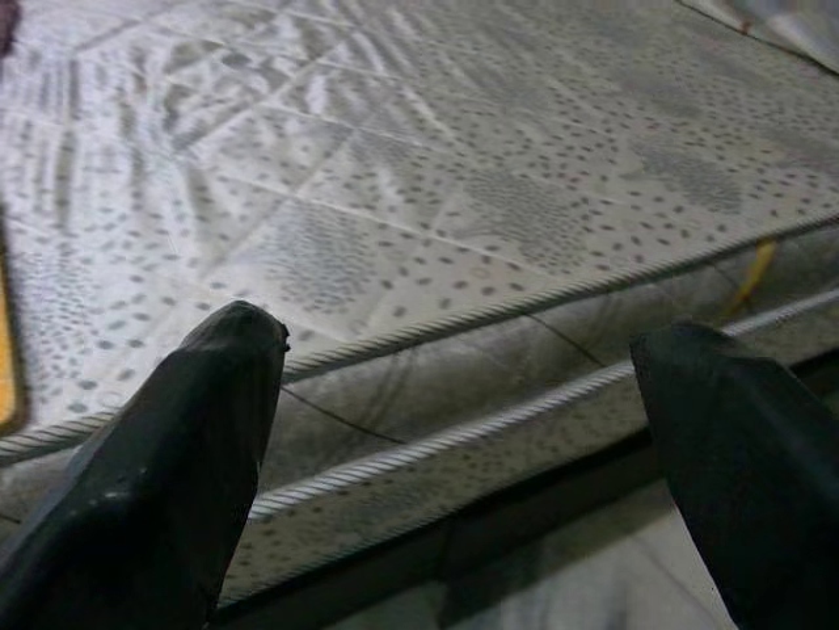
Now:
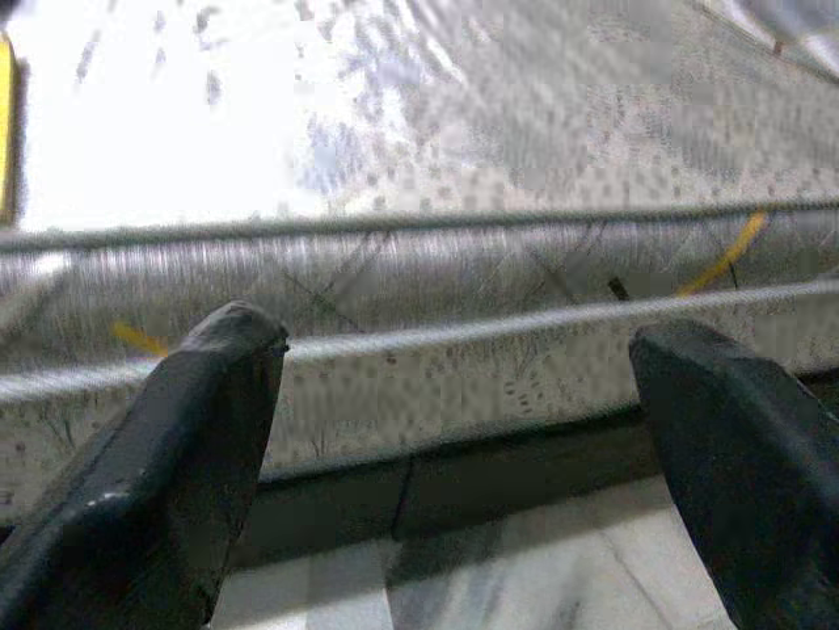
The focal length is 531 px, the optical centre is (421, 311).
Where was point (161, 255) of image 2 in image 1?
hidden
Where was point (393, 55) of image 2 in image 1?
[375, 119]
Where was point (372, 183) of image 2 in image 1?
[388, 288]
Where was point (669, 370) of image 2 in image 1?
on the gripper
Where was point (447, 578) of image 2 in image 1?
[496, 609]
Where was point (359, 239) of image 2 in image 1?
[389, 361]
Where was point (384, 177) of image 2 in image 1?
[398, 280]
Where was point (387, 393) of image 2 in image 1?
[429, 485]
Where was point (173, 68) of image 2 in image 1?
[156, 180]
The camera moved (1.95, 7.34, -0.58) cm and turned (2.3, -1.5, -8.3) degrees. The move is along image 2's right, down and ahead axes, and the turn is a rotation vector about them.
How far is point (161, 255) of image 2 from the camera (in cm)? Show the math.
In image 1: hidden, so can't triangulate
Depth by eye ≈ 25.9 cm
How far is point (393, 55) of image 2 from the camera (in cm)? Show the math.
In image 1: (375, 119)
Lens distortion: small
With the camera's turn undone = (375, 119) rotated by (-2.3, 1.5, 8.3) degrees = (416, 139)
Disparity in y = 139 - 55 = 84 px
Pixels from centre = 139 - 311 = -172 px
Depth = (focal length × move down - pixels from centre × move ahead) / disparity = (531 × 7.34 - (-172) × (-0.58)) / 84 = (3897.54 - 99.76) / 84 = 3797.78 / 84 = 45.2 cm
